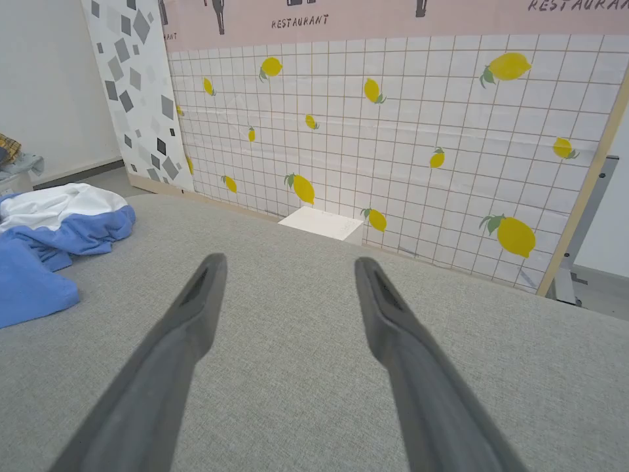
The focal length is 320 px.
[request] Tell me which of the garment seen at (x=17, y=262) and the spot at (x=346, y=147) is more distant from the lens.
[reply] The spot at (x=346, y=147)
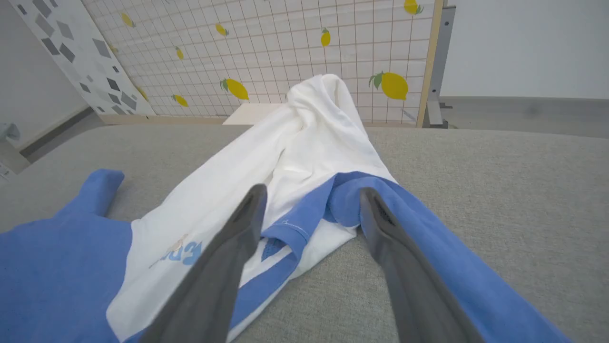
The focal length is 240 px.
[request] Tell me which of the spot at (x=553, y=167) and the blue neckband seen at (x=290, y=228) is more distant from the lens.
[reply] The spot at (x=553, y=167)
